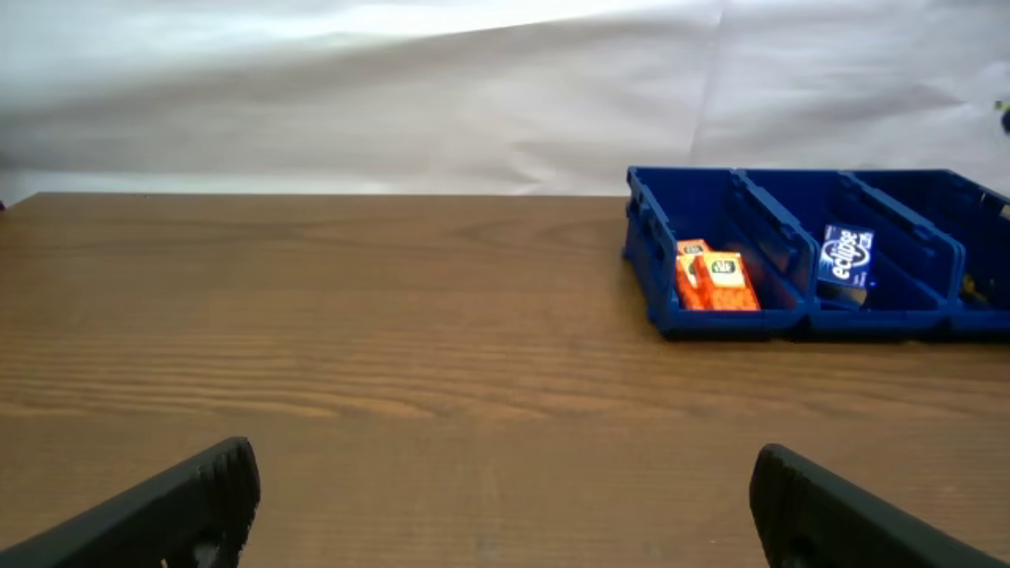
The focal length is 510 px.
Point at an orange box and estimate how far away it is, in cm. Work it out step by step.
Location: (723, 281)
Edge pixels: (698, 281), (750, 281)
Apparent span = 750 - 698 = 52 px
Actual span ≈ 3.7 cm
Distance = focal length · actual span / apparent span = 510 · 3.7 / 52 = 36.3 cm
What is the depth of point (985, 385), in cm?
34.1
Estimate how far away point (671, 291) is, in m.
0.35
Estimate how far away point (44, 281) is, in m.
0.46
